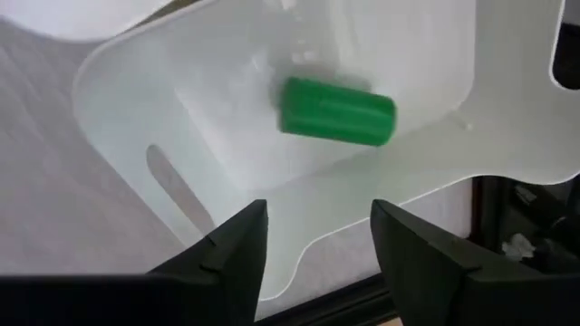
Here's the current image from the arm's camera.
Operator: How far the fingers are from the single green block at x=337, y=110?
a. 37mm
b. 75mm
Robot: b. 75mm
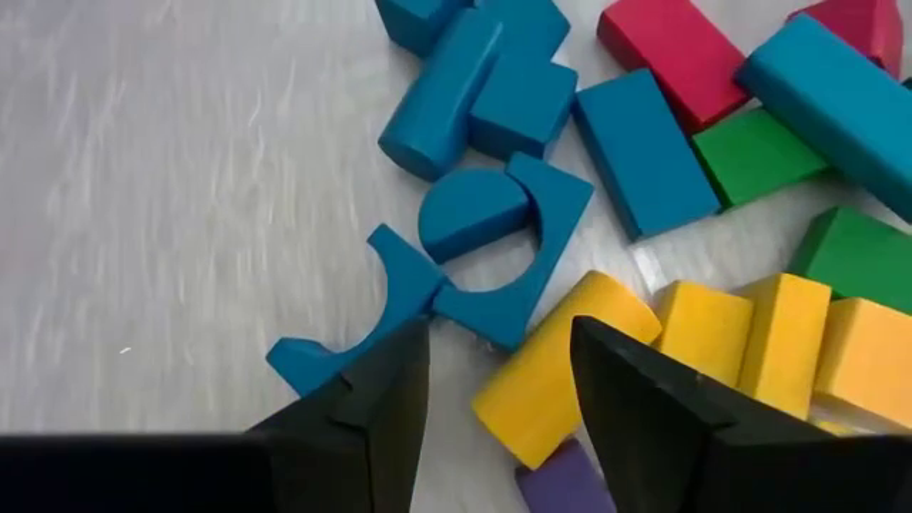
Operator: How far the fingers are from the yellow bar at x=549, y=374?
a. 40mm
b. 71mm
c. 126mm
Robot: a. 40mm
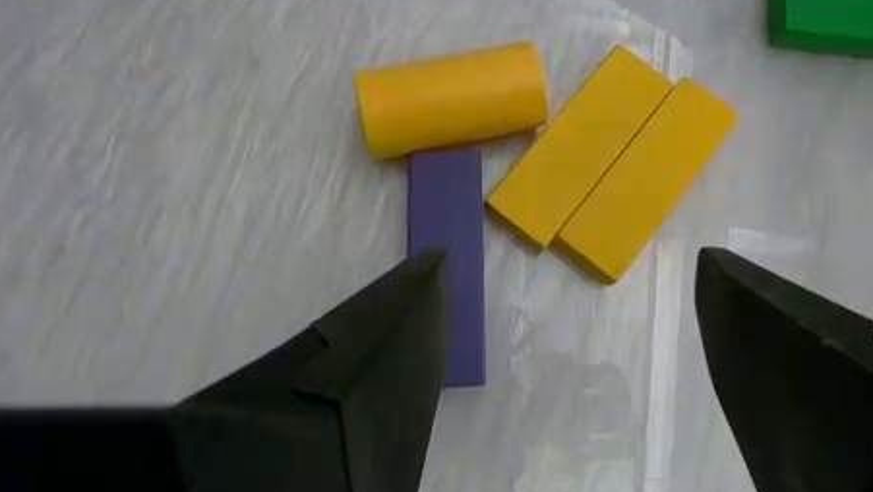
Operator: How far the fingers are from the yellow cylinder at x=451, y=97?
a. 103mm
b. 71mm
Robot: a. 103mm
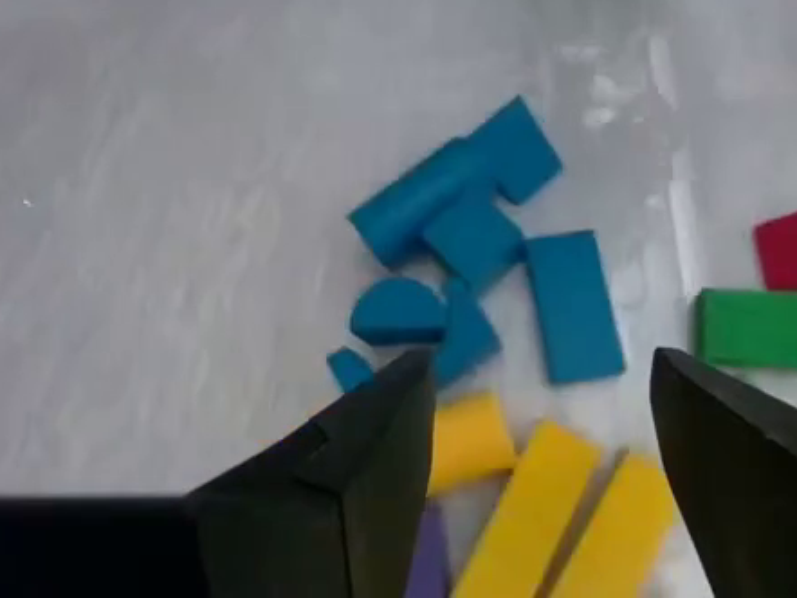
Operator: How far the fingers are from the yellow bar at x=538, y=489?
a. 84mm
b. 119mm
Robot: b. 119mm
